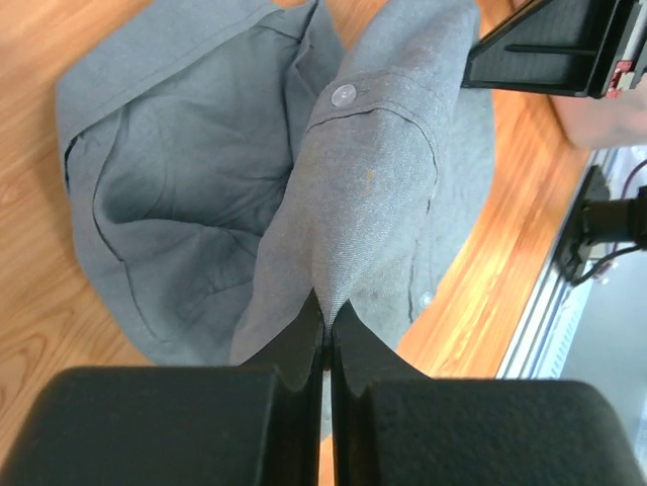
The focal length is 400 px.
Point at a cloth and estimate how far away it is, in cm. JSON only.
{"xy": [250, 164], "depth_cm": 26.5}
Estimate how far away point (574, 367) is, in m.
0.570
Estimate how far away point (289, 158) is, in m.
0.282
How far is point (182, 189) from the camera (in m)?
0.241
